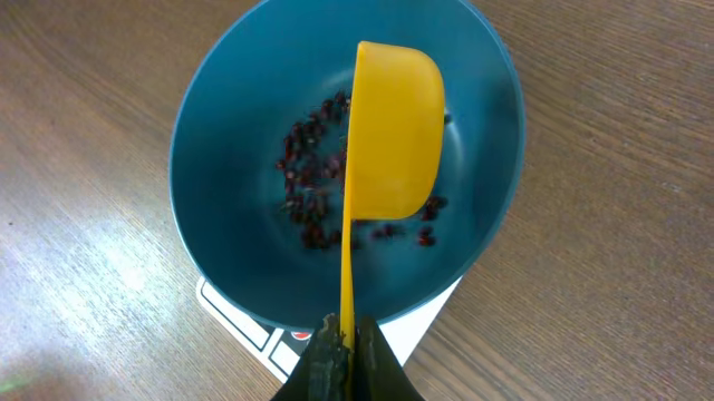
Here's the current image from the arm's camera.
Prompt: nearer the camera? point <529, 158> or the yellow scoop located at <389, 133>
Response: the yellow scoop located at <389, 133>

Prompt: Give the 3D distance separating point <529, 158> and the yellow scoop located at <389, 133>.
Response: 0.146 meters

Prompt: Report the depth value at point <551, 223>.
Response: 0.219 meters

Prompt: In this image, which is closer: point <76, 52> or point <548, 65>?
Response: point <548, 65>

Prompt: I'd like the distance from the camera to point <508, 267>.
Response: 0.222 meters

